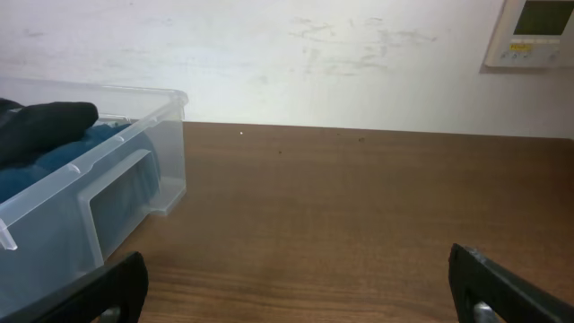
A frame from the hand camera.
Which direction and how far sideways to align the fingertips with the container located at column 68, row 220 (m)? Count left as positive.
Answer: 0.168
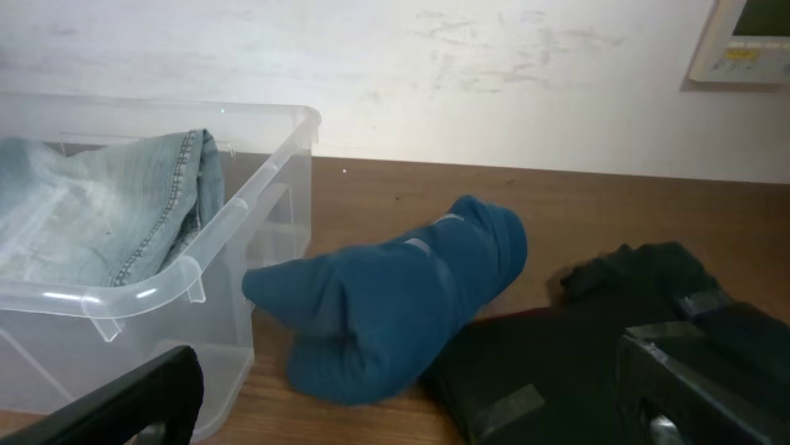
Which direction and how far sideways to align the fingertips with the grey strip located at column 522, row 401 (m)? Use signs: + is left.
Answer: -0.070
